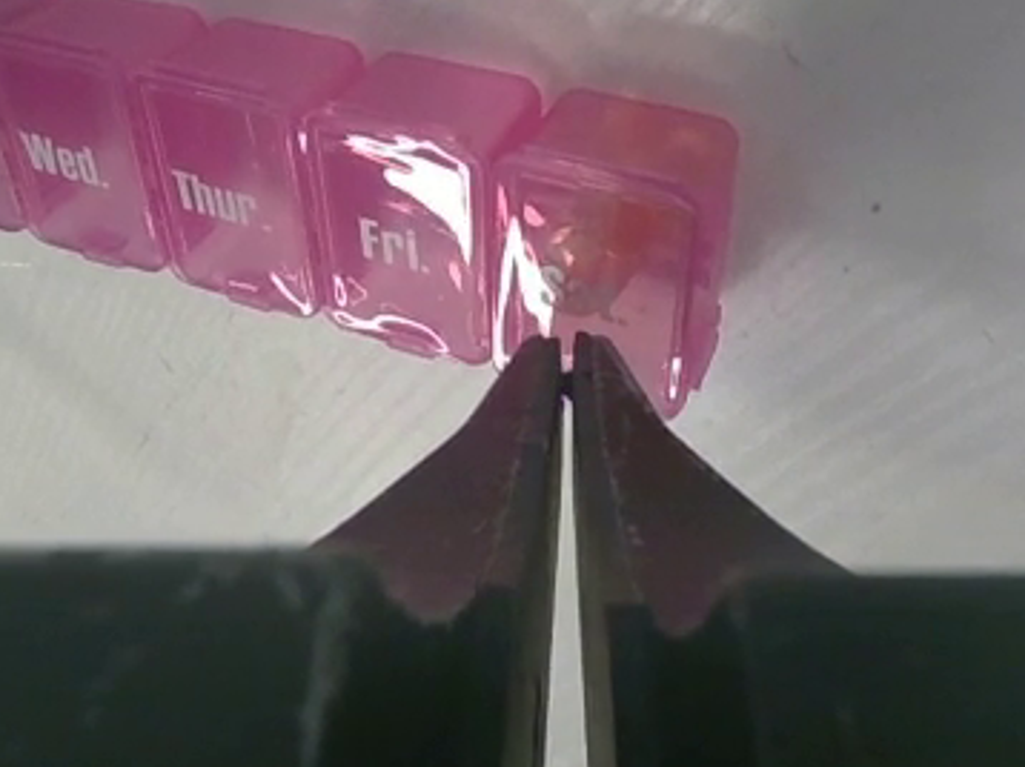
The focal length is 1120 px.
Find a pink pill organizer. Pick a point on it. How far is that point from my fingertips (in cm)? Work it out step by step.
Where the fingertips would meet: at (565, 355), depth ≈ 14.9 cm
Pink pill organizer: at (396, 196), depth ≈ 15.0 cm
Forward = object depth - fingertip depth = 15.0 - 14.9 = 0.1 cm
Right of the fingertips ≈ -2.3 cm
Down from the fingertips ≈ -2.1 cm
Total distance = √(forward² + right² + down²) = √(0.1² + (-2.3)² + (-2.1)²) = 3.1 cm
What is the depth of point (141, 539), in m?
0.27
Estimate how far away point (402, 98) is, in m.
0.15
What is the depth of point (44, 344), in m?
0.24
